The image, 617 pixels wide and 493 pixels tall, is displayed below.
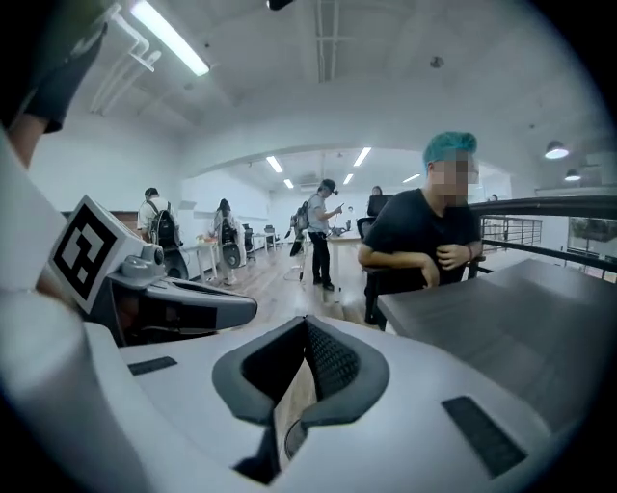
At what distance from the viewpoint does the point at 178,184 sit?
2164 millimetres

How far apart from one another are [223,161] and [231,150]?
0.238m

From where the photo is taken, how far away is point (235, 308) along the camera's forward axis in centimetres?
11.9

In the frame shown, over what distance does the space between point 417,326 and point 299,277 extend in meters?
2.435

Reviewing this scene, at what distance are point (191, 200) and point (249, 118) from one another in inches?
76.52

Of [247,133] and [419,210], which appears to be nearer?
[419,210]

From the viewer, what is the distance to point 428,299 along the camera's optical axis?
0.757ft

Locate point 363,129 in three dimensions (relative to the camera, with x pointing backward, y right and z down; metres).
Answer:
(-1.892, 0.944, -1.838)

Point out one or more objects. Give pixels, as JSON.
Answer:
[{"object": "dark railing", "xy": [564, 204]}]

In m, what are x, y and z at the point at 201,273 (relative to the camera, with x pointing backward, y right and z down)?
(-2.192, -1.801, 0.522)

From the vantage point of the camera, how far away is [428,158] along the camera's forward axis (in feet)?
1.377

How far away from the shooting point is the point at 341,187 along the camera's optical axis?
5.305 meters

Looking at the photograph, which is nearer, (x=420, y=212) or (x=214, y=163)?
(x=420, y=212)

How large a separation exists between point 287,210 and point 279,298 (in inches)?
167.07

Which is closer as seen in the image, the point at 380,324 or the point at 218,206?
the point at 380,324

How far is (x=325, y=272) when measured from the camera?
195.2cm

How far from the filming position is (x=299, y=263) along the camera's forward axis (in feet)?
11.615

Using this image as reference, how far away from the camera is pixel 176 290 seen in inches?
3.70
